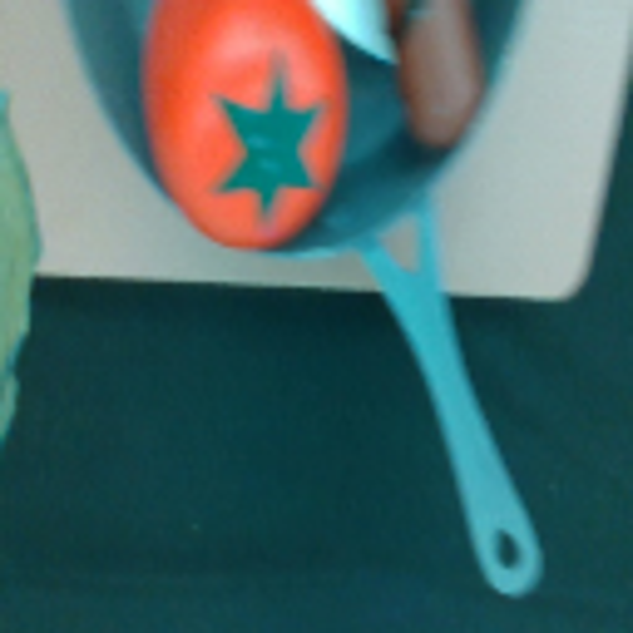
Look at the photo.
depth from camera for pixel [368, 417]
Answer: 0.267 metres.
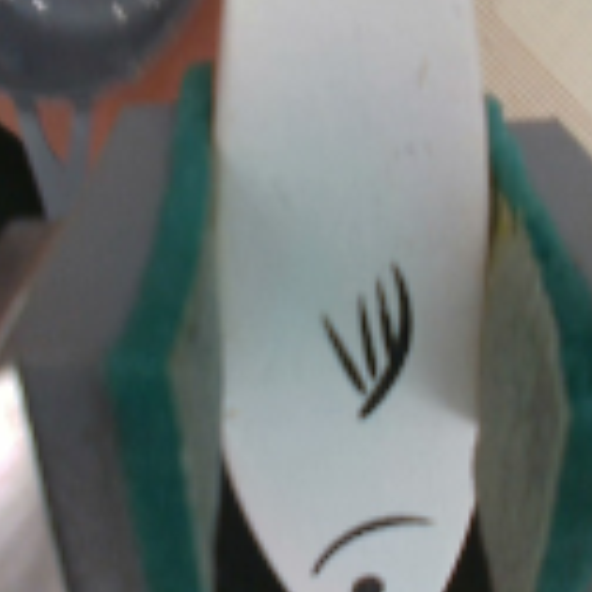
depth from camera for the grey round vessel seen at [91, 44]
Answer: 0.206 metres.
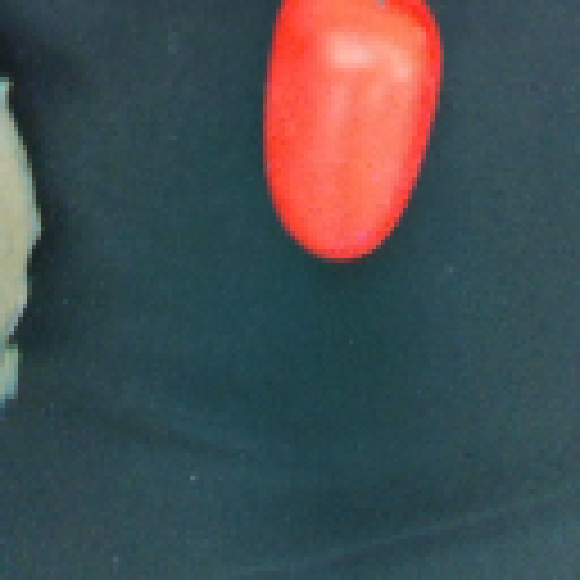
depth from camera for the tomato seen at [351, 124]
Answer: 0.145 metres.
